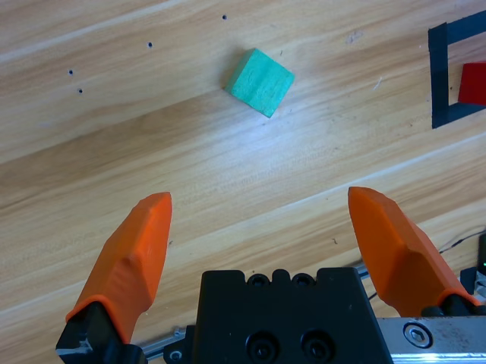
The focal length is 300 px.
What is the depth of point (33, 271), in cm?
30.4
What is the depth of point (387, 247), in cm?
10.5
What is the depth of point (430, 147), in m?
0.34
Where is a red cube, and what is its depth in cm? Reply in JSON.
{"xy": [472, 84], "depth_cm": 30.3}
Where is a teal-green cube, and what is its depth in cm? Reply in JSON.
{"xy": [260, 83], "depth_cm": 23.8}
